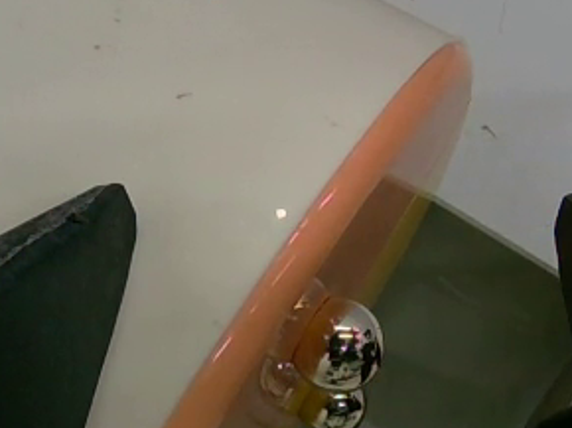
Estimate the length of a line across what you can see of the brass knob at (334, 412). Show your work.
Actual span ≈ 2.1 cm
Edges: (298, 414), (363, 411)
Apparent span = sqrt((363 - 298)^2 + (414 - 411)^2) = 65 px
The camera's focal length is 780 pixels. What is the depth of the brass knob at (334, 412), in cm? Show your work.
Depth = focal length * actual span / apparent span = 780 * 2.1 / 65 = 25.2 cm
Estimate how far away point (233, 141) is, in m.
0.16
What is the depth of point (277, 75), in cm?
17.5
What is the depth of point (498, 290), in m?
0.33
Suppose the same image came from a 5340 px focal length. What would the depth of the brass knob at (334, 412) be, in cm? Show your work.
Depth = focal length * actual span / apparent span = 5340 * 2.1 / 65 = 172.5 cm
